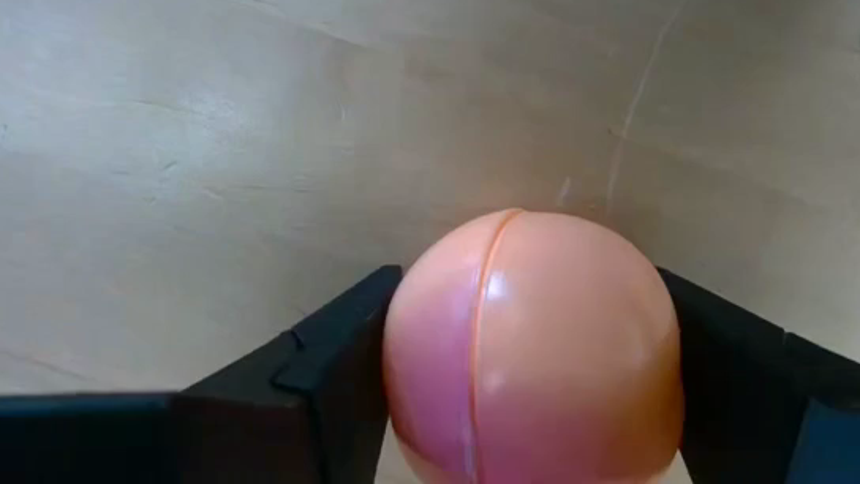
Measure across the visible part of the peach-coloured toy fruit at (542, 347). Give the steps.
True size ≈ 4.7 cm
Endpoints: (384, 347), (678, 347)
Size in the image = 678 - 384 = 294 px
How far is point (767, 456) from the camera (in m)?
0.07
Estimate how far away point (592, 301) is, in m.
0.08
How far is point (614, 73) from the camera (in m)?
0.10
